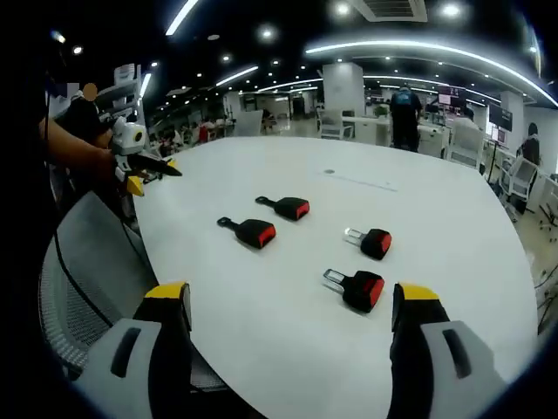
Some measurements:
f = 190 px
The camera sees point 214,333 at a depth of 18.7 cm.
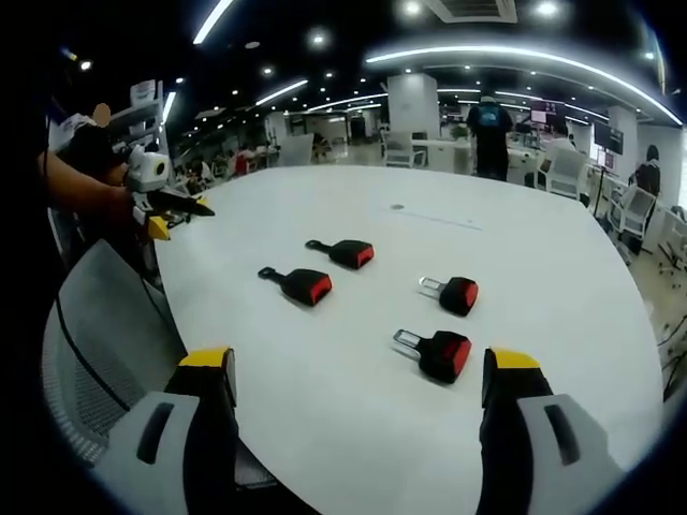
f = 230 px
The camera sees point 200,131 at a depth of 449.9 cm.
